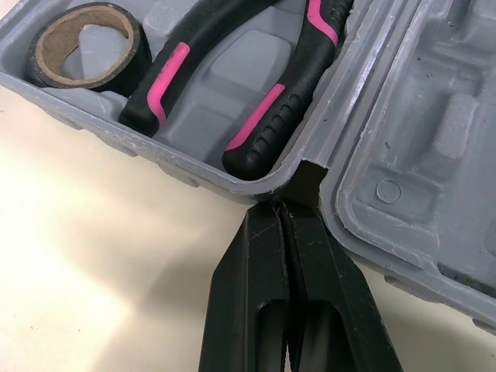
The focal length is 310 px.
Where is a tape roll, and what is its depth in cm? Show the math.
Pixel: (57, 39)
Edge pixels: (33, 39), (150, 53)
Apparent size = √((150 − 33)² + (53 − 39)²) = 118 px
Actual size ≈ 4.1 cm
Distance = focal length × actual size ÷ apparent size = 310 × 4.1 ÷ 118 = 10.8 cm
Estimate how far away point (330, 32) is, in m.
0.101
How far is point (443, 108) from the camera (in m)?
0.101
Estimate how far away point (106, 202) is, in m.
0.104
